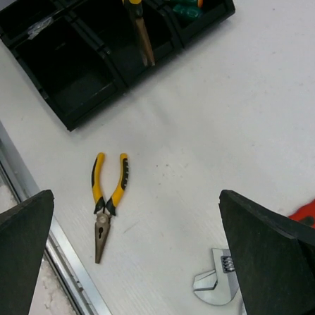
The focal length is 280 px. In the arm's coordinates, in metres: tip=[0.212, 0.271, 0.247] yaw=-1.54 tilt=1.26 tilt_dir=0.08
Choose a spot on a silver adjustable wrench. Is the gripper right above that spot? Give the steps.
Silver adjustable wrench: pixel (214, 282)
Going straight down, the gripper lands at: (168, 245)
Offset right in the image ≈ 0.056 m
Offset up in the image ≈ -0.048 m
Image right, in the arm's axes = (cos(yaw), sin(yaw)) = (cos(-1.54), sin(-1.54)) = (0.031, -1.000)
Image up, in the arm's axes = (-sin(yaw), cos(yaw)) = (1.000, 0.031)
Move = offset right × image right + offset up × image up = 0.056 × (0.031, -1.000) + (-0.048) × (1.000, 0.031) = (-0.046, -0.057) m
Goal = tip + move = (0.212, 0.271) + (-0.046, -0.057) = (0.166, 0.214) m
Length of the move = √((-0.046)² + (-0.057)²) = 0.073 m
Lined up (within 0.02 m)? 0.073 ≥ 0.02, so no
